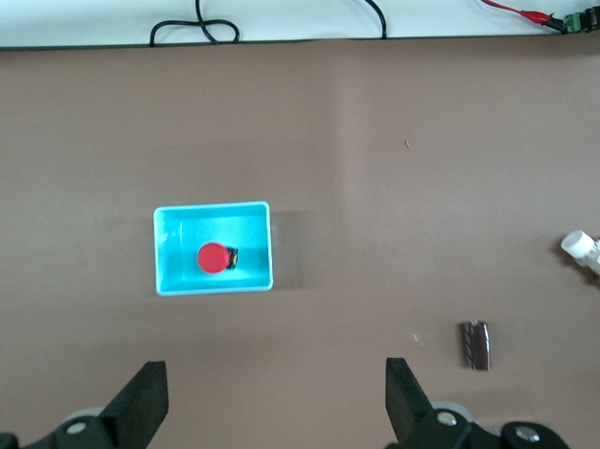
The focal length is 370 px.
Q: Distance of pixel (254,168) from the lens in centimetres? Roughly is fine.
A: Roughly 53 centimetres.
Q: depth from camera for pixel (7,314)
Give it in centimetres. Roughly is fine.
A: Roughly 52 centimetres.
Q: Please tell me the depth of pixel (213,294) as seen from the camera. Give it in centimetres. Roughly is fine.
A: Roughly 52 centimetres.
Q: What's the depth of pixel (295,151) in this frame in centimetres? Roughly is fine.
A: Roughly 53 centimetres.
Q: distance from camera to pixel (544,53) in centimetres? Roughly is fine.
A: Roughly 54 centimetres.
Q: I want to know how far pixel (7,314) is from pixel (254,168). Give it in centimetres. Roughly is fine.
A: Roughly 41 centimetres.
